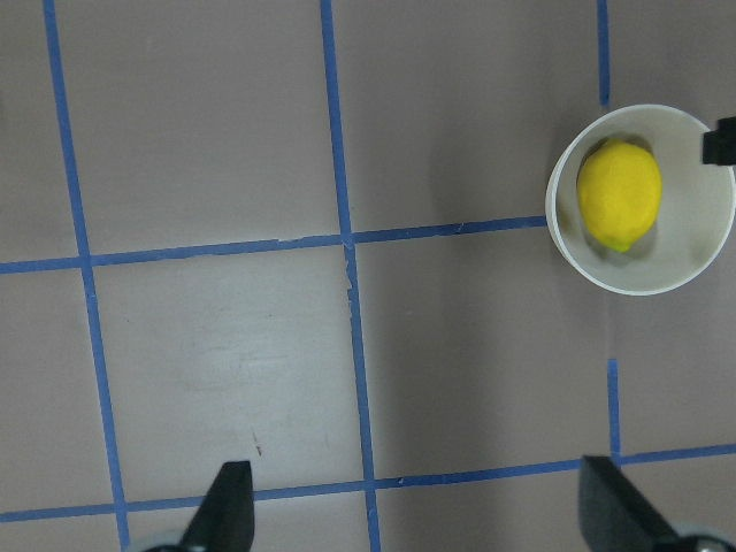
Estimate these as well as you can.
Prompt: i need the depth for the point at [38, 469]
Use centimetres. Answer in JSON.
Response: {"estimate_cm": 50.7}

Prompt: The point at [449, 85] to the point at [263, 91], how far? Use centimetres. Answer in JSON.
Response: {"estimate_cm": 16.4}

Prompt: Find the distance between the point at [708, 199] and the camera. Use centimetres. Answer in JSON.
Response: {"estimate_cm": 43.8}

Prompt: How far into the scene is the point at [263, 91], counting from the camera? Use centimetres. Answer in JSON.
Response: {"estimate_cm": 47.2}

